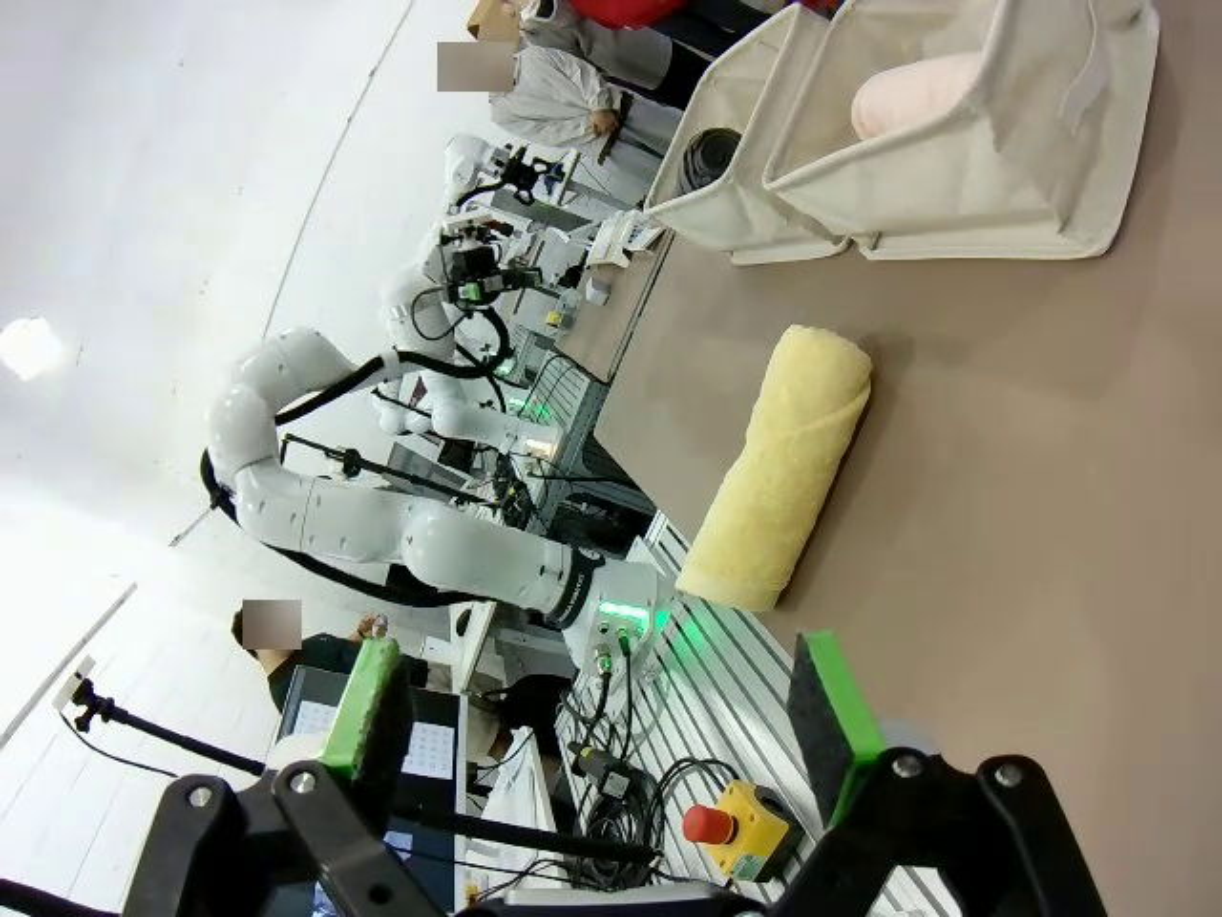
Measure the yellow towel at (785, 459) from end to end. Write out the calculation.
Real size: about 21.2 cm
Edge pixels: (724, 605), (837, 337)
Apparent size = sqrt((837 - 724)^2 + (605 - 337)^2) = 291 px
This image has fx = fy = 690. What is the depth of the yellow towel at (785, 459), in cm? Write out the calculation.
Depth = focal length * real size / apparent size = 690 * 21.2 / 291 = 50.3 cm
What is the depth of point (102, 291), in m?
3.66
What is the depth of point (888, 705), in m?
0.38
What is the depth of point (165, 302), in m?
3.84
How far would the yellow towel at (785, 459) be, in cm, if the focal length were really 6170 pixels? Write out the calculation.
Depth = focal length * real size / apparent size = 6170 * 21.2 / 291 = 449.5 cm
